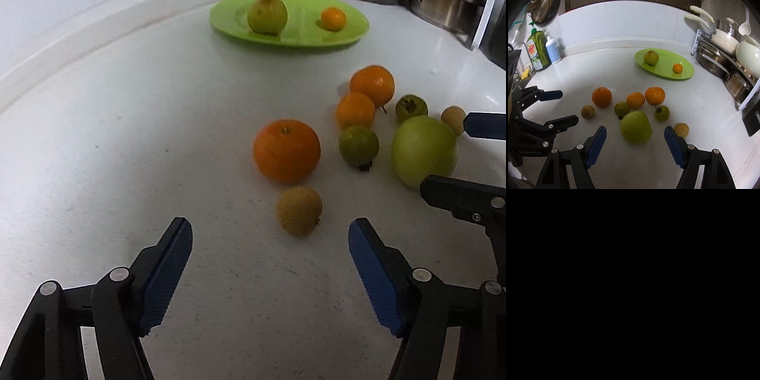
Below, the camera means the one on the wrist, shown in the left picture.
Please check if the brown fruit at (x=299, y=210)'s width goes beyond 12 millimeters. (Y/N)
Y
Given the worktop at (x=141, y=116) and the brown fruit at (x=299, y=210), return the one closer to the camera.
The brown fruit
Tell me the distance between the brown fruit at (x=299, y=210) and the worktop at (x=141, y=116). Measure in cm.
16.3 centimeters
